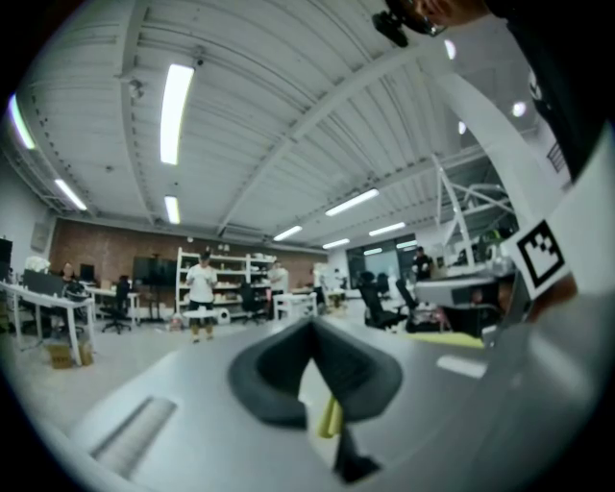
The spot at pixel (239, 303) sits 3.9 meters from the camera.
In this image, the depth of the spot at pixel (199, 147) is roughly 1.5 meters.
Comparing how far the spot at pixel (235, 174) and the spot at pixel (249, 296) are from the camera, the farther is the spot at pixel (249, 296).
